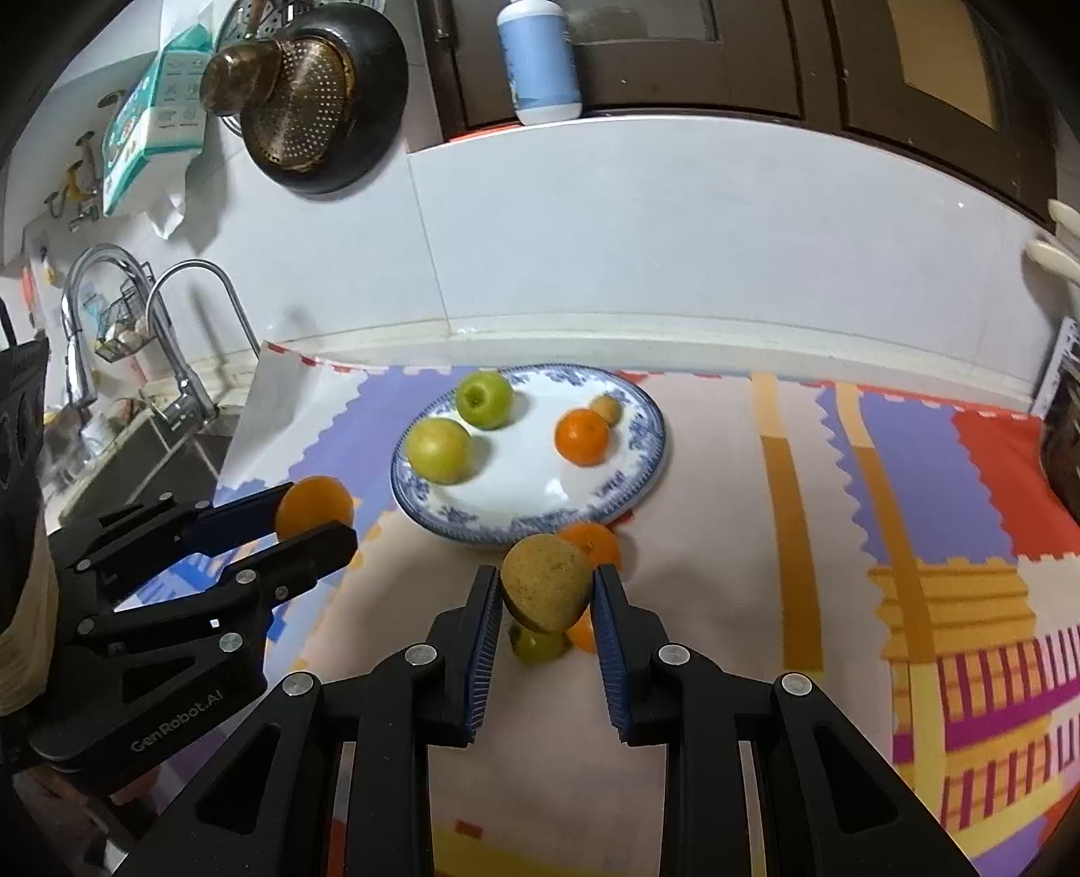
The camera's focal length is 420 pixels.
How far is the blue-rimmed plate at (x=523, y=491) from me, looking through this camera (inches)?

Approx. 11.7 inches.

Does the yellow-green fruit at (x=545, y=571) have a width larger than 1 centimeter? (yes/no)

Yes.

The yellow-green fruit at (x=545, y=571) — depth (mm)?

Approx. 109 millimeters.

